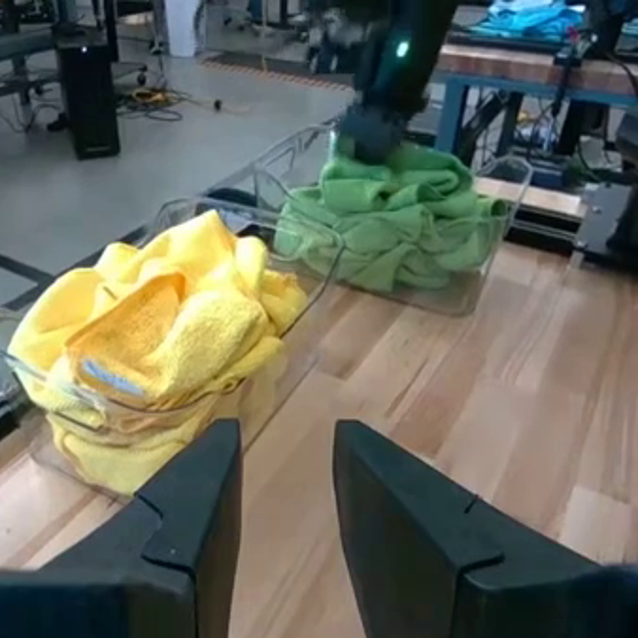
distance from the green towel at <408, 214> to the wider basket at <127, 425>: 14 inches
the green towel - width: 8 inches
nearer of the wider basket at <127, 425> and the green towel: the wider basket
